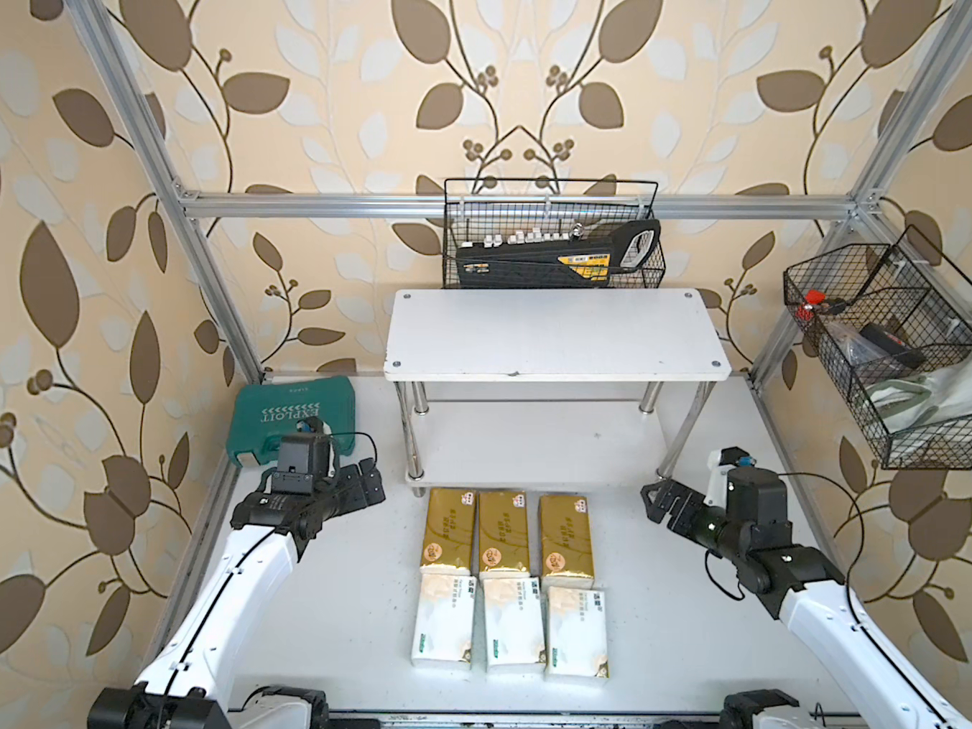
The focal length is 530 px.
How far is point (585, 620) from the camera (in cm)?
82.0
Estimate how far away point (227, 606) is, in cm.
47.4
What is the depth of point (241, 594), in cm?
48.7
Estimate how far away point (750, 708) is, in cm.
65.1
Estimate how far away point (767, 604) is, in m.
0.590
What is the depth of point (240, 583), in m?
0.498
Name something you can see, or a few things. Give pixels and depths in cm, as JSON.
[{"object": "white two-tier shelf", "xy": [594, 386], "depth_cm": 122.8}]
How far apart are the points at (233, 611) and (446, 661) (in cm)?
41.6
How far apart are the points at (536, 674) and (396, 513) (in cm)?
37.8
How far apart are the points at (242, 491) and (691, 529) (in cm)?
82.5
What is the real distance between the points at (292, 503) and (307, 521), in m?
0.026
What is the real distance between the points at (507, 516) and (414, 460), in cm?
19.0
